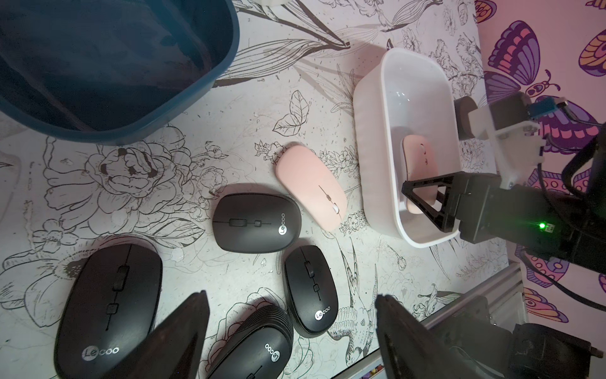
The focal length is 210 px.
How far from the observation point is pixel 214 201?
22.1 cm

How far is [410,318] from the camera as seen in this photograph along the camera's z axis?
7.7 cm

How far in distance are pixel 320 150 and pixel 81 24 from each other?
10.14 inches

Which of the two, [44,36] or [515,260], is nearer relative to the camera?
[44,36]

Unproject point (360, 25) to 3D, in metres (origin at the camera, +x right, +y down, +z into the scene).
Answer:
(0.110, -0.244, 0.345)

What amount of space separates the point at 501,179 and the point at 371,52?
0.829 ft

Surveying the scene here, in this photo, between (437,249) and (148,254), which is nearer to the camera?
(148,254)

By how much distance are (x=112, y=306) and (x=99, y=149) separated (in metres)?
0.120

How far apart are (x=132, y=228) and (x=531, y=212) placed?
371 mm

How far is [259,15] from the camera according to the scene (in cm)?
26.2

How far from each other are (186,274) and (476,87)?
70.5cm

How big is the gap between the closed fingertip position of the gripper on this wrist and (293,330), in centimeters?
16.6

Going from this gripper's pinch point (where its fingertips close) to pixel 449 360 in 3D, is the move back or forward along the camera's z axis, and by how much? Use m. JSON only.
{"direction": "back", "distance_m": 0.035}

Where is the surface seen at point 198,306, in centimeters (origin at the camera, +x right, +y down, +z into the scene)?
(-3.8, 4.5, 8.5)

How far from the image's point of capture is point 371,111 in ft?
0.930

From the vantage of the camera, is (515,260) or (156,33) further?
(515,260)

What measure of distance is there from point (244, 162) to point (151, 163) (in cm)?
8.8

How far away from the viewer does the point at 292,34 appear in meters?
0.282

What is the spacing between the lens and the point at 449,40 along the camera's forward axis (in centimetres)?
47.6

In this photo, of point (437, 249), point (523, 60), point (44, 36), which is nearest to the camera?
point (44, 36)

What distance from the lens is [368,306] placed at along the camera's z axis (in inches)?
12.06

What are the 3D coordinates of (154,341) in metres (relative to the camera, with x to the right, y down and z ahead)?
(-0.043, 0.045, 0.065)

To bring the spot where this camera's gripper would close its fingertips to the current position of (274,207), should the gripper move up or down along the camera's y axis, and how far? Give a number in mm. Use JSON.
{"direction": "up", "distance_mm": 30}

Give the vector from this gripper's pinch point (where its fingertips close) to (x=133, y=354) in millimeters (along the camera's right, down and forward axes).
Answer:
(-46, -5, -34)

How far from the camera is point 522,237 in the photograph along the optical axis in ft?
0.681

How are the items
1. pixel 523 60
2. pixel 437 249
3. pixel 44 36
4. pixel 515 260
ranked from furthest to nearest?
pixel 515 260 > pixel 523 60 > pixel 437 249 > pixel 44 36

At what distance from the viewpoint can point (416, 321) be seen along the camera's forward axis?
0.076 m
